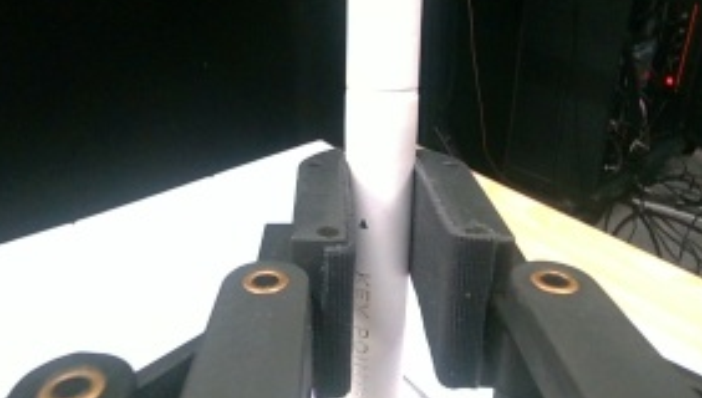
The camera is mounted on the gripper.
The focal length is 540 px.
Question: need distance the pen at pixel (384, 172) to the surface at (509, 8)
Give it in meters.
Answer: 1.556m.

